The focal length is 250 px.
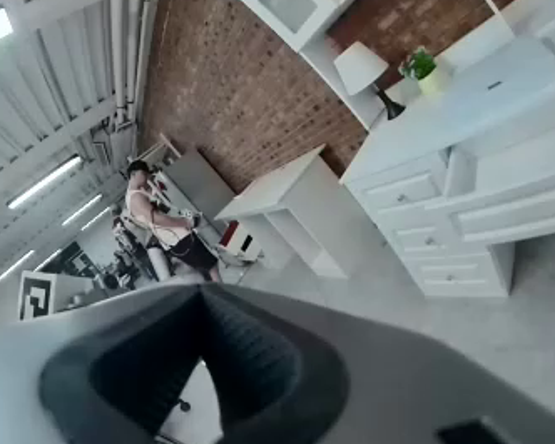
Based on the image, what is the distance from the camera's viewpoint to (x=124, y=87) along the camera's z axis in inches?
83.63

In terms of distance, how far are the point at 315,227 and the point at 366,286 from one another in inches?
18.70

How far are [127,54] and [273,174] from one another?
1804 millimetres

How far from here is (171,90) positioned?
2.272 m

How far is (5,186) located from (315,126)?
3.646 metres

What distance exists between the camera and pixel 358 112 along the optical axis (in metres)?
1.121

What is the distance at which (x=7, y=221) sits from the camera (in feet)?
9.039

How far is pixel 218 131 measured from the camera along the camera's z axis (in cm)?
236.5

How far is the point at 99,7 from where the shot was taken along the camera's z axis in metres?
1.270

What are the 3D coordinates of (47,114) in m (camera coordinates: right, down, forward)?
(-2.510, -1.107, 1.840)

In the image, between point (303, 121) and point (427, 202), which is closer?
point (427, 202)

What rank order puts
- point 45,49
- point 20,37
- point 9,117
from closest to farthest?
point 20,37, point 45,49, point 9,117

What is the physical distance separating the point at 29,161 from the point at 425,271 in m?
3.906

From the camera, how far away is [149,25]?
157.6 cm

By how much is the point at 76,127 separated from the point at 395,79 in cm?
347.9

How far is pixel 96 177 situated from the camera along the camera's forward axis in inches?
160.17

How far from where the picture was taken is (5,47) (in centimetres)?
83.1

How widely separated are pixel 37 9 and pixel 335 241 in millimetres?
2577

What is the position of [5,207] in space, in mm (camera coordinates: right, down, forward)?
(-4050, 43, 2451)

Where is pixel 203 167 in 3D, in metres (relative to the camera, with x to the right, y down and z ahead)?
(-0.861, -0.628, 2.830)

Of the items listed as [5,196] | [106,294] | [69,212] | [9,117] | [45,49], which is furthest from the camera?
[69,212]

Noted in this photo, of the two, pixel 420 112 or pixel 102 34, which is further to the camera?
pixel 102 34

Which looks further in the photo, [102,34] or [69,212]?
[69,212]
